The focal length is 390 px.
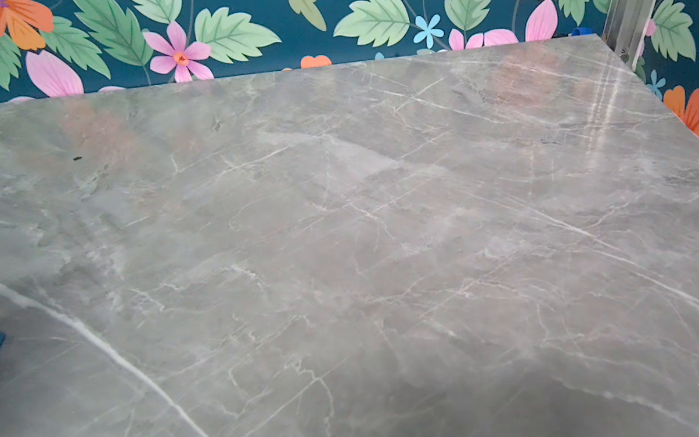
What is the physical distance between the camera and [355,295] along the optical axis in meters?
0.22

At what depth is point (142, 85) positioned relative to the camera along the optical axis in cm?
46.4

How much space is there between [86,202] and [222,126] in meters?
0.11

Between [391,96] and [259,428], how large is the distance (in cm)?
27.1

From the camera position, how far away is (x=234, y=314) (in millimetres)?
226

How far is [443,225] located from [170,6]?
1.120ft

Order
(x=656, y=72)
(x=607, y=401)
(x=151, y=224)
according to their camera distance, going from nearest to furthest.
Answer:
(x=607, y=401)
(x=151, y=224)
(x=656, y=72)

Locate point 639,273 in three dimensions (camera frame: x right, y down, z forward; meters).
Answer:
(0.164, 0.029, 0.193)

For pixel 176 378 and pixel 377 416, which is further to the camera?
pixel 176 378

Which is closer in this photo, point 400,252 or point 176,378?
point 176,378

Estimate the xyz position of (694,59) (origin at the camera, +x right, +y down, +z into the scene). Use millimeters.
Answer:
(312, -137, 309)

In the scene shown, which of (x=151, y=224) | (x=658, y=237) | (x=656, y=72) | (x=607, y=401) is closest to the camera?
(x=607, y=401)

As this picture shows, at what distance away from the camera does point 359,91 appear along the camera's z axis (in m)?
0.37

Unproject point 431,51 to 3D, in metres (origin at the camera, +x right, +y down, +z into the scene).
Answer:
(0.092, -0.169, 0.428)

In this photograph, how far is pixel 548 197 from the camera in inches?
9.53

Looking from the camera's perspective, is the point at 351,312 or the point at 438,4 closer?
the point at 351,312

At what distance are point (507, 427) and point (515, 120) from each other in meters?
0.23

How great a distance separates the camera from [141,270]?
261 millimetres

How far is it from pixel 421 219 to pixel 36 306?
0.731 ft

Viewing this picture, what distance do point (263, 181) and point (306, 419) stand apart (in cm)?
16.7

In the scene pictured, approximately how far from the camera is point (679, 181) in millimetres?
234

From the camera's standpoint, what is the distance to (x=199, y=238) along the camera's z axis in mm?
270

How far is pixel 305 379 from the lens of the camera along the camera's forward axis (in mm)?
192
